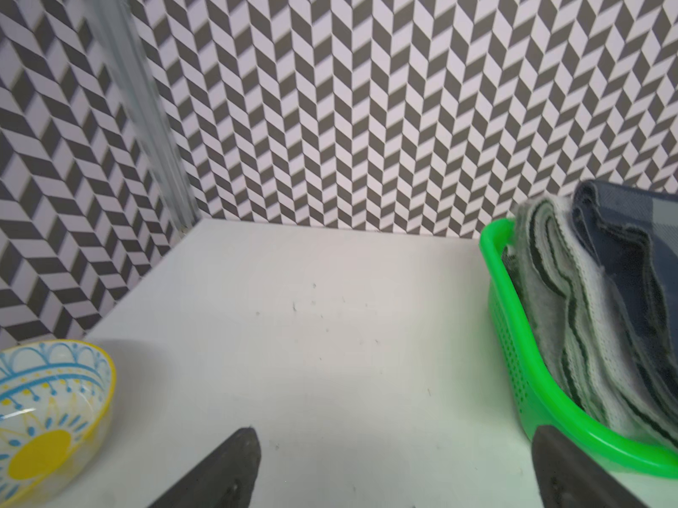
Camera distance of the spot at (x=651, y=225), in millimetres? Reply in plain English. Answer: Looking through the camera, the spot at (x=651, y=225) is about 219 mm away.
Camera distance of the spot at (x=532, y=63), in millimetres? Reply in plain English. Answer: Looking through the camera, the spot at (x=532, y=63) is about 364 mm away.
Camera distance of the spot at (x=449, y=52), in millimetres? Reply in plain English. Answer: Looking through the camera, the spot at (x=449, y=52) is about 370 mm away.
